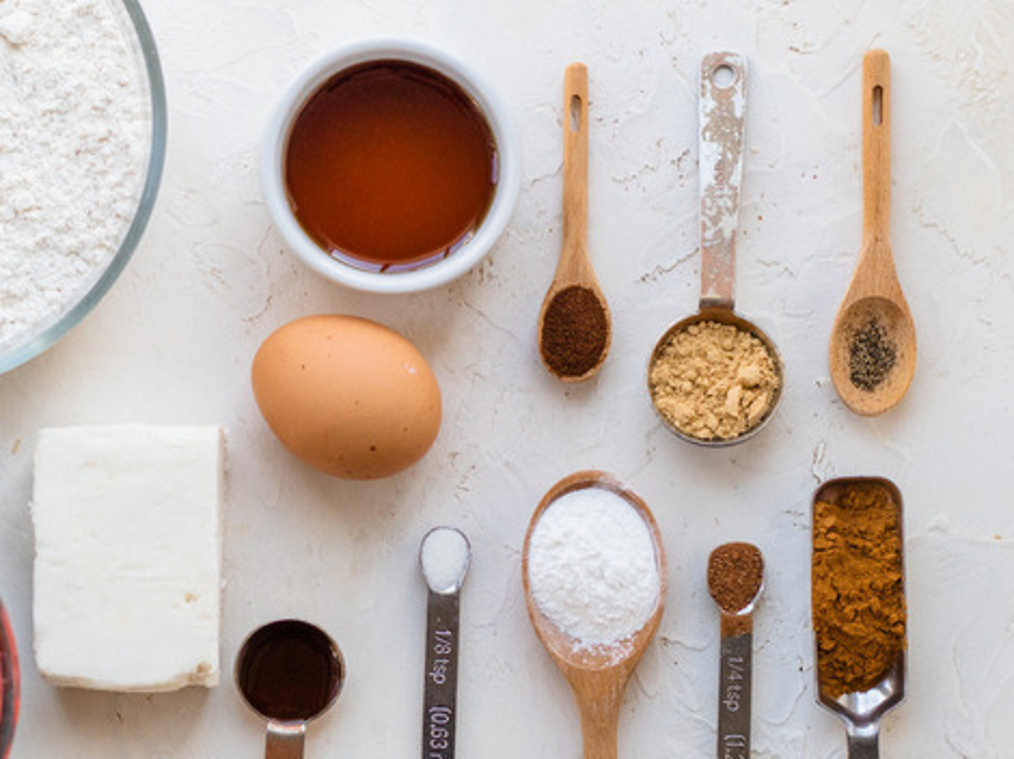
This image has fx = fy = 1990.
the block of butter at pixel x=128, y=557 major axis length (inches)	3.2
the wooden spoon at pixel x=874, y=283 major axis length (inches)	4.5
viewer distance to the ground clove in spoon at pixel x=574, y=268 (inches)	24.6
the block of butter at pixel x=128, y=557 depth estimate (inches)	23.9
the white ceramic bowl at pixel x=281, y=147 depth value (inches)	23.9
width across the white ceramic bowl at pixel x=281, y=147 (inches)	3.1
